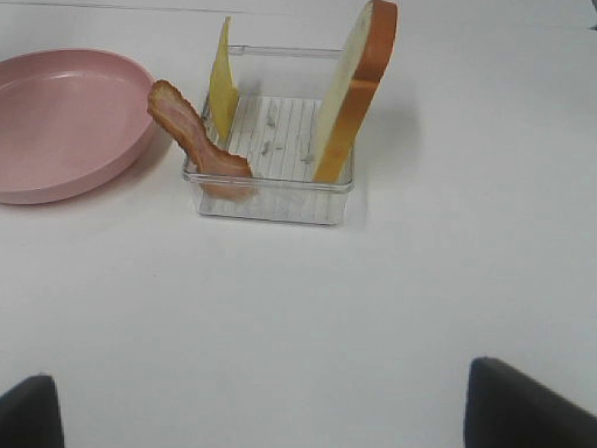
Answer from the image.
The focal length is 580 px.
Q: Would a sideways shift to the camera's left take the gripper toward or away from the slice at x=366, y=51?
A: away from
Q: Slicing the image top to bottom at a point between the bacon strip at x=173, y=112 and the slice at x=366, y=51, would the slice at x=366, y=51 be in the right or left half?
A: right
